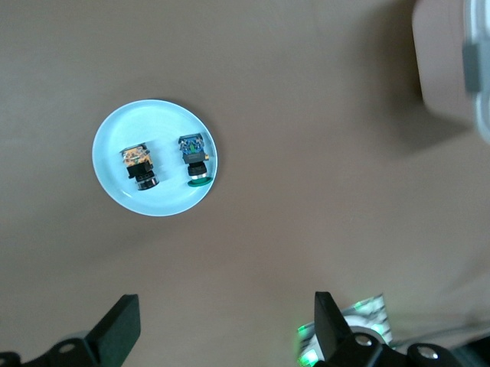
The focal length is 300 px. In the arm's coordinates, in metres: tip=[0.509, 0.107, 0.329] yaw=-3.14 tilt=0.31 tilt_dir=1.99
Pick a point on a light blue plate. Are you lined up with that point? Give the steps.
Light blue plate: at (155, 122)
Going straight down, the gripper lands at: (213, 152)
Gap right in the picture ≈ -0.083 m
Gap up in the picture ≈ 0.046 m
Picture right, in the arm's axes = (cos(yaw), sin(yaw)) = (cos(-3.14), sin(-3.14)) = (-1.000, -0.002)
Picture up, in the arm's axes = (-sin(yaw), cos(yaw)) = (0.002, -1.000)
Move = gap right · picture right + gap up · picture up = -0.083 · (-1.000, -0.002) + 0.046 · (0.002, -1.000) = (0.083, -0.046) m
New position = tip + move = (0.509, 0.107) + (0.083, -0.046) = (0.592, 0.061) m
Length of the move = √(0.083² + (-0.046)²) = 0.095 m
Lined up (within 0.02 m)? 0.095 ≥ 0.02, so no
